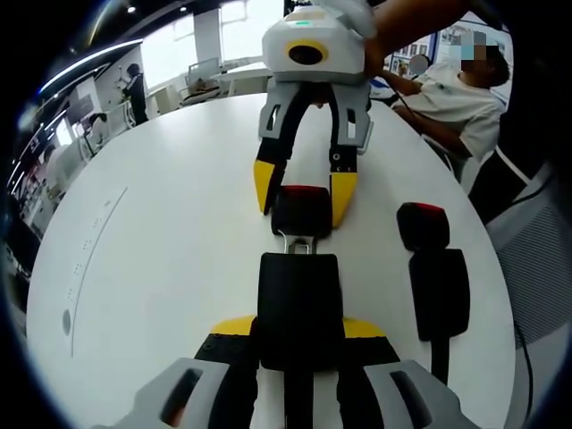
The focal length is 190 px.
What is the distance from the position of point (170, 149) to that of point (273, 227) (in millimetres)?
292

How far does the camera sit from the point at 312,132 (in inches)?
11.23

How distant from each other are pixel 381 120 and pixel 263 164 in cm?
35.4

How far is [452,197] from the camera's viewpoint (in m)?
0.205

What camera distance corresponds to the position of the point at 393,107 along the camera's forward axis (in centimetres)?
67.7

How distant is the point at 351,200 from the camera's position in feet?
0.630

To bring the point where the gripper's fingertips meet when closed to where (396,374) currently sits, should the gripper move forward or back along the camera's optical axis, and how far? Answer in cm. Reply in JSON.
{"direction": "back", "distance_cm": 6.7}

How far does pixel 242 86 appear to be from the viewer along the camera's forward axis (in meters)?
1.689

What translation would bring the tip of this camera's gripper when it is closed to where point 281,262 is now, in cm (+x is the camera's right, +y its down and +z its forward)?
(-1.3, -3.9, -0.1)

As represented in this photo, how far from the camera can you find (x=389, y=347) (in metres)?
0.071

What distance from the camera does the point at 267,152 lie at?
0.526 feet

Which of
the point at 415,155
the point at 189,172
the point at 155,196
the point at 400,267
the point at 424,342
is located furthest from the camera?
the point at 415,155

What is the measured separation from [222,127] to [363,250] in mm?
337

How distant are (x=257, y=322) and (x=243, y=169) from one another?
18.7cm

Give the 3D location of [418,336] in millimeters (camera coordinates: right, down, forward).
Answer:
(97, 84, 109)

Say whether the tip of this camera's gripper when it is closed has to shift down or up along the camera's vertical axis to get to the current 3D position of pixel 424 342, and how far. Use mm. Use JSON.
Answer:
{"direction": "down", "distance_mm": 31}

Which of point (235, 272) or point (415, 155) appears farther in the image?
point (415, 155)

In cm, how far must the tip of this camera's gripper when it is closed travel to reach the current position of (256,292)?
4.1

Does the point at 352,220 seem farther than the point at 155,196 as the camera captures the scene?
No

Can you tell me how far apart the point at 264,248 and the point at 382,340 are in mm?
114

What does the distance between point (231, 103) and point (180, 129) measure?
17.2 cm

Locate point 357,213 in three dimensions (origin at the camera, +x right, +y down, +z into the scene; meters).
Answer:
(0.062, -0.017, 0.182)

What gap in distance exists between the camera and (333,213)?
0.521 ft

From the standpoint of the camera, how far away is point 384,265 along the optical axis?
0.485ft

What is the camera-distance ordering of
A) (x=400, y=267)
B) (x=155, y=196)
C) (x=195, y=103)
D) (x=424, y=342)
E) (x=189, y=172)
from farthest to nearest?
(x=195, y=103) > (x=189, y=172) > (x=155, y=196) > (x=400, y=267) > (x=424, y=342)

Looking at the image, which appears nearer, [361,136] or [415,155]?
[361,136]

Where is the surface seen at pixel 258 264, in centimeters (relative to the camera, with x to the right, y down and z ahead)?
(-3.0, 2.7, 14.9)
